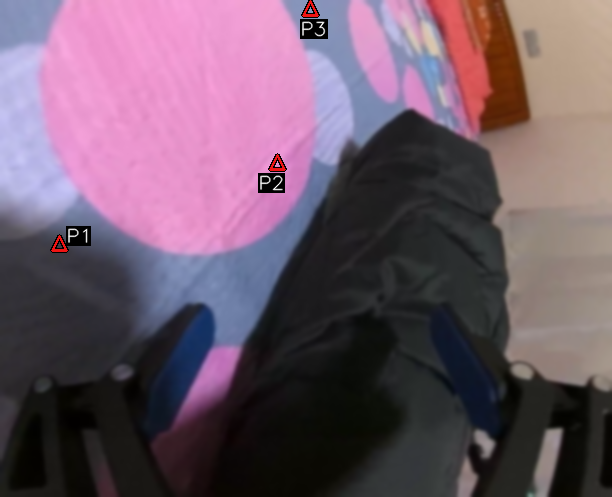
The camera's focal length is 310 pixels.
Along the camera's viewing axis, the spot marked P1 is 75 mm out.
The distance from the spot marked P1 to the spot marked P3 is 231 mm.
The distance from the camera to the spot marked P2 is 164 mm.
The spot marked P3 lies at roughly 189 mm from the camera.
